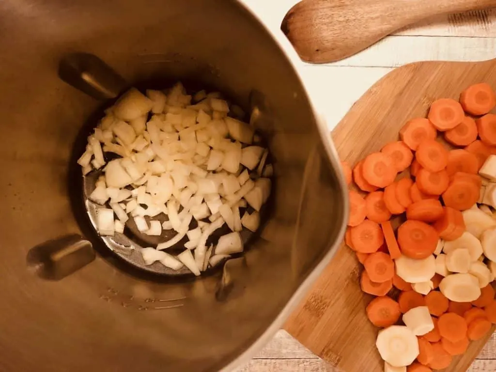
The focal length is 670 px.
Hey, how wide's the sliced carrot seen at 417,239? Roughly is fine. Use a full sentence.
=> To grasp the sliced carrot seen at 417,239, the gripper must open about 3 centimetres.
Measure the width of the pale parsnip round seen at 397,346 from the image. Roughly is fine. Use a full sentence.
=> The span of the pale parsnip round seen at 397,346 from edge to edge is 3 centimetres.
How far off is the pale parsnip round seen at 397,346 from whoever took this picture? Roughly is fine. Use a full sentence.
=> From the lens, the pale parsnip round seen at 397,346 is about 45 centimetres away.
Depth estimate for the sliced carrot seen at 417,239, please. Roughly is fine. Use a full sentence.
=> In this image, the depth of the sliced carrot seen at 417,239 is roughly 45 centimetres.
